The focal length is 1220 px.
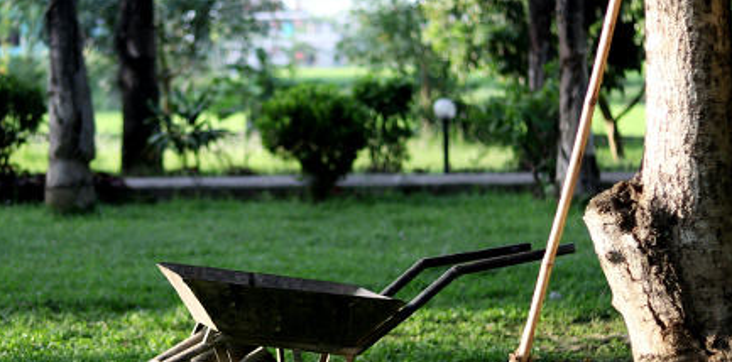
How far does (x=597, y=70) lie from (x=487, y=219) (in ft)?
26.5

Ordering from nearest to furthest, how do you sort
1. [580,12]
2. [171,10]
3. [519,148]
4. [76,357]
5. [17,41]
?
[76,357] < [580,12] < [519,148] < [171,10] < [17,41]

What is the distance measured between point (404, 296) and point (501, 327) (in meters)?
1.36

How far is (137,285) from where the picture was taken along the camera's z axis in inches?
330

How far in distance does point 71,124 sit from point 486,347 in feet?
21.9

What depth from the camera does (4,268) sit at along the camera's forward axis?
355 inches

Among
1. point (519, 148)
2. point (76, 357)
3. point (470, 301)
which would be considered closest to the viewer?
point (76, 357)

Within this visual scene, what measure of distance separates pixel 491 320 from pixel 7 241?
16.1 feet

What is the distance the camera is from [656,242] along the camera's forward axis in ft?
12.0

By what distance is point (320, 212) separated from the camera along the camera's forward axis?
12.8 m

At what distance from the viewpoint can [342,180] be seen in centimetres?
1430

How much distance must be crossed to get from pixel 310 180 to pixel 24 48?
2884cm

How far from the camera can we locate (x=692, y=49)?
12.1ft

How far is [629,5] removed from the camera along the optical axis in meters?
17.7

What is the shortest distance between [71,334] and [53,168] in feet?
18.3

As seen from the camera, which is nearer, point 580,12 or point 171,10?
point 580,12

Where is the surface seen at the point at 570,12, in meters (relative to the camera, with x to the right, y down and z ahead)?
(1.97, -1.62, 11.93)

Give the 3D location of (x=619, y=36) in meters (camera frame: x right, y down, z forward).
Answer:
(3.87, -2.20, 18.84)

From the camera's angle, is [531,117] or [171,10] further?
[171,10]

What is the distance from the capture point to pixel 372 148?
50.7 ft

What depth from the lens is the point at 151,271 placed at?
899 centimetres

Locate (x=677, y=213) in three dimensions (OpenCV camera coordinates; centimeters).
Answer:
(94, 10, 369)

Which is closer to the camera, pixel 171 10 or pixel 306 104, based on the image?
pixel 306 104
